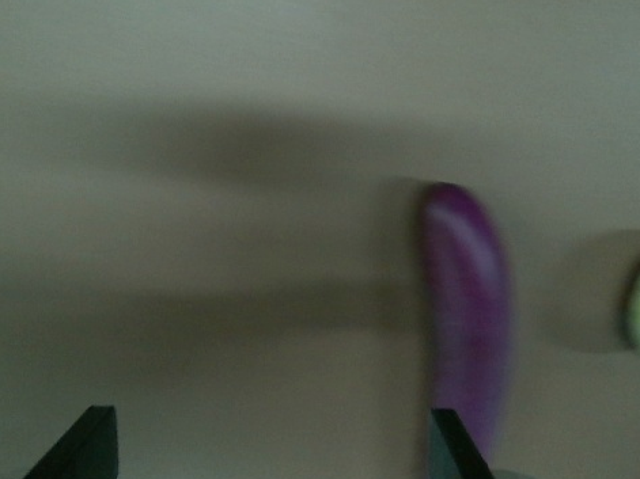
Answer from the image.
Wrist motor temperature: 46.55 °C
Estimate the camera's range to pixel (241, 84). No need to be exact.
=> Around 24 cm.
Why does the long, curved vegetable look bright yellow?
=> It isn't yellow; the long, curved vegetable is purple.
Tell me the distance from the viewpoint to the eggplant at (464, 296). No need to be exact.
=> 26 cm or so.
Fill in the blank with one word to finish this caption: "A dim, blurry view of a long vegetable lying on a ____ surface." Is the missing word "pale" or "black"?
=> Pale
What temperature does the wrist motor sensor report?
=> The wrist motor sensor reports 46.55 °C.
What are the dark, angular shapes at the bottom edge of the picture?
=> The gripper's fingers
